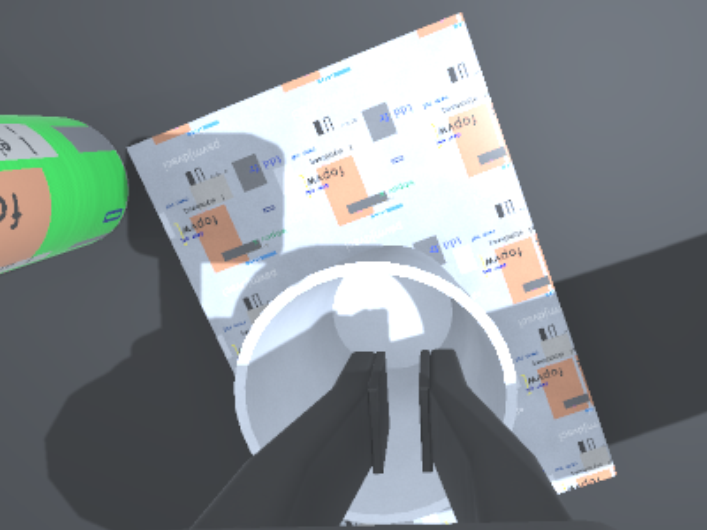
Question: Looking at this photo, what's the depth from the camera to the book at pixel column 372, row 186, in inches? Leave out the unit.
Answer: 9.1

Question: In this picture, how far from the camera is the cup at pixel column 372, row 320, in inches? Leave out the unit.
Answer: 9.4

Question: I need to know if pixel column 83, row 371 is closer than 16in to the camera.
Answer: Yep

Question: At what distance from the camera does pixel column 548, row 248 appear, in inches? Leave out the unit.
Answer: 9.7

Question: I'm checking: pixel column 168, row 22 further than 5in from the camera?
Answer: Yep

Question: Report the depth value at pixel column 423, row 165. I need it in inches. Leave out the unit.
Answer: 9.0

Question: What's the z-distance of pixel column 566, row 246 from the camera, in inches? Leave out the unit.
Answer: 9.6

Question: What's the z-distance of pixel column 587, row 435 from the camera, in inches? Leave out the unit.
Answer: 9.6

